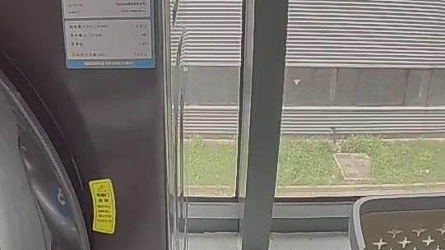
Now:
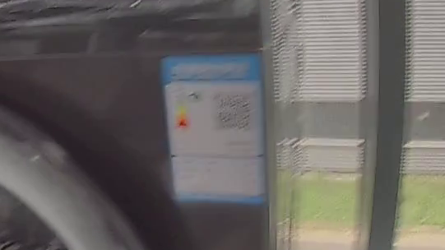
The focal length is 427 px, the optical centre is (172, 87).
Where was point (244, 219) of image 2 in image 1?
[137, 86]
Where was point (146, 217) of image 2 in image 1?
[35, 94]
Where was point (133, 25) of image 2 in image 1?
out of view
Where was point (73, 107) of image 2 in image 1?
out of view
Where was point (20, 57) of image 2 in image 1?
out of view
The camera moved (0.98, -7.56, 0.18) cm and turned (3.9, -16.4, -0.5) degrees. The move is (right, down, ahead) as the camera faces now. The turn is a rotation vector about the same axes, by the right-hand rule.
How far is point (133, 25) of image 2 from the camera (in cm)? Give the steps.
In image 1: out of view, so can't triangulate
Depth by eye: about 28.7 cm
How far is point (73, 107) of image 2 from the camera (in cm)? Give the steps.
In image 1: out of view, so can't triangulate
Depth by eye: about 32.4 cm
